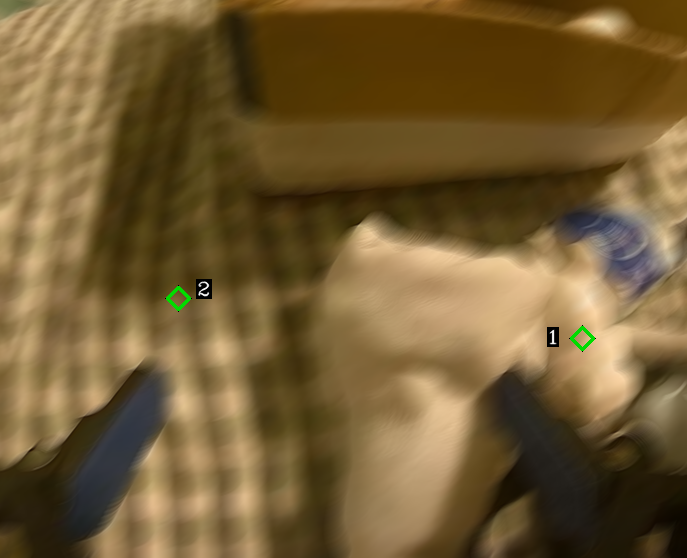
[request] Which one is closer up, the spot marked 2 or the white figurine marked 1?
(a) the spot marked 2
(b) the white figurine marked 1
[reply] (b) the white figurine marked 1
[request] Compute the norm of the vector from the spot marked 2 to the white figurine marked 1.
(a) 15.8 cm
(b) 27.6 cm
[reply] (a) 15.8 cm
